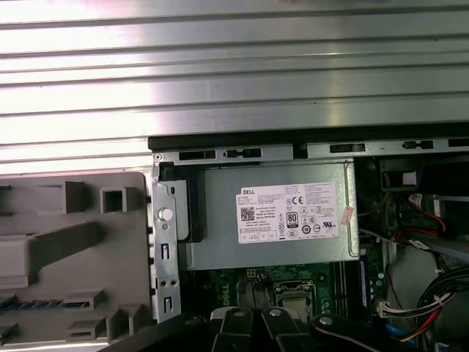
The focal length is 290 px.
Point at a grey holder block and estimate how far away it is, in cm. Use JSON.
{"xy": [72, 198], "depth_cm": 34.2}
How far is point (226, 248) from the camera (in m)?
0.221
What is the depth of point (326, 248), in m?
0.223
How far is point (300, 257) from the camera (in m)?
0.222
